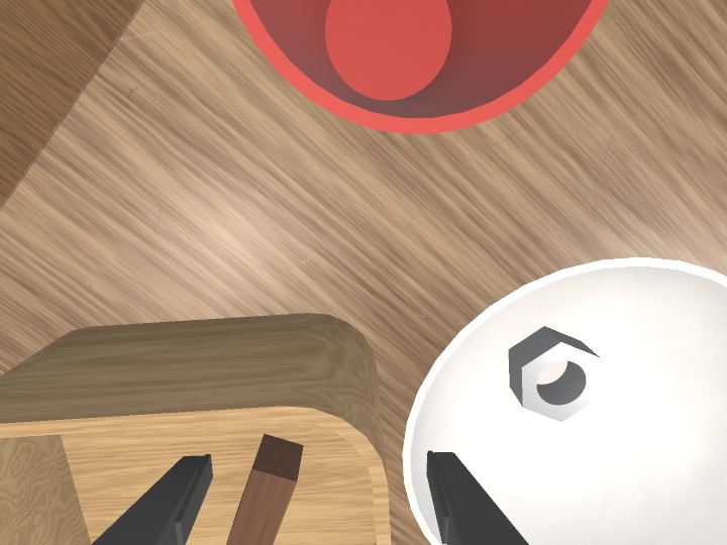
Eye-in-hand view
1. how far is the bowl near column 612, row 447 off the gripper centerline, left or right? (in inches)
Something like 5.2in to the right.
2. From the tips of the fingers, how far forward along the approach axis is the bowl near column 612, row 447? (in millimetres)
I'd say 60mm.
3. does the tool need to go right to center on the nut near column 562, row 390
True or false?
True
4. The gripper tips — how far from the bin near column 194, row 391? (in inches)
About 1.8in from the bin near column 194, row 391.
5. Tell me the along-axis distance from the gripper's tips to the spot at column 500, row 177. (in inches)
Around 2.6in forward.
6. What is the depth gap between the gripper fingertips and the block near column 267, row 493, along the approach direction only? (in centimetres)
Approx. 3.8cm.
